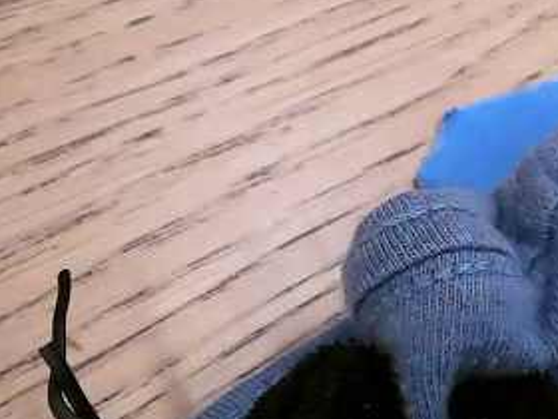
what is distance of the bright blue tag at (x=499, y=130) to the camera
[meters] Number only.

0.118

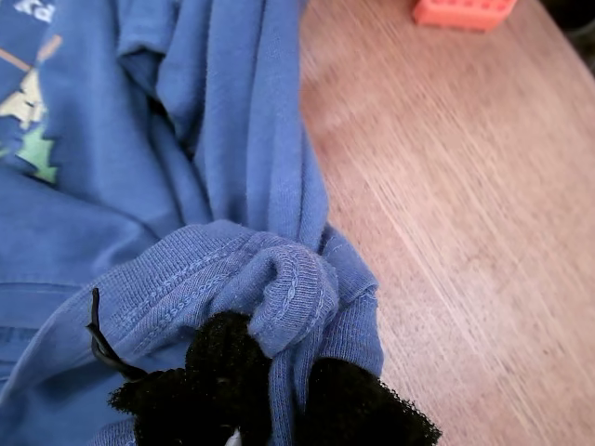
what is distance of point (x=178, y=189) to the camera
[meters] Number only.

0.150

